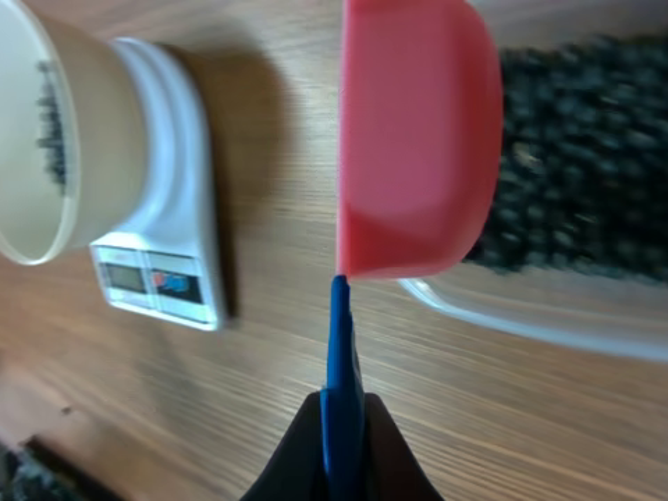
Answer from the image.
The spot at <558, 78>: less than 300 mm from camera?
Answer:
Yes
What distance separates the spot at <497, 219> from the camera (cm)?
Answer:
Approximately 19.0 cm
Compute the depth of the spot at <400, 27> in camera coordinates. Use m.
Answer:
Approximately 0.107 m
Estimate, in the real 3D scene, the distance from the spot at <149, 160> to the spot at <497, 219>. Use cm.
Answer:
Approximately 23.2 cm
